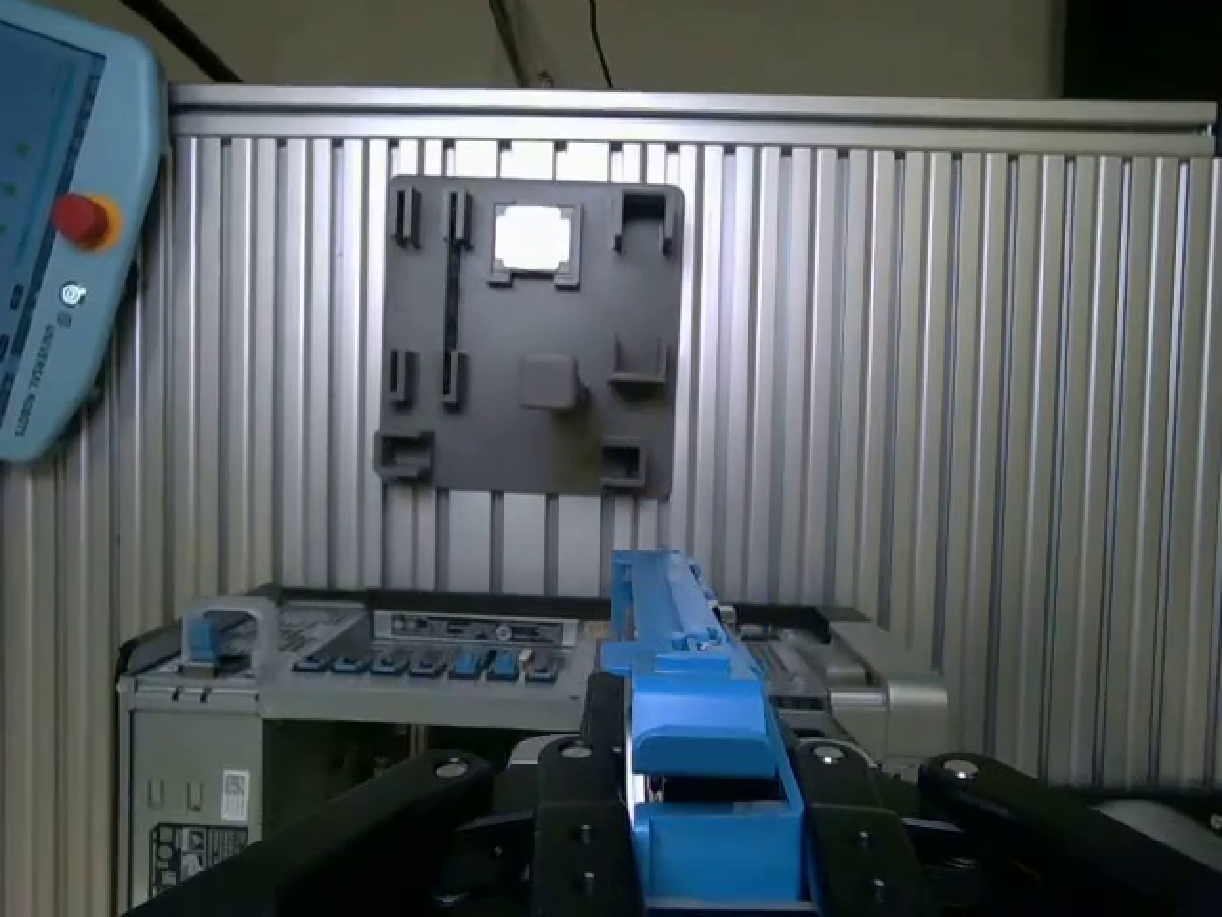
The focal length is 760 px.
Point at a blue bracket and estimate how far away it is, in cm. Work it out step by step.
Location: (701, 715)
Endpoints: (633, 741), (774, 715)
Apparent size = √((774 - 633)² + (741 - 715)²) = 143 px
Physical size ≈ 2.2 cm
Depth = focal length × physical size / apparent size = 760 × 2.2 / 143 = 11.7 cm
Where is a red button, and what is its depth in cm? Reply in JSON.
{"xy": [79, 218], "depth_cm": 47.5}
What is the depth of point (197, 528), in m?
0.533
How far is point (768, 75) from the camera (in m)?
1.332
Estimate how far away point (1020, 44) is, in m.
1.334
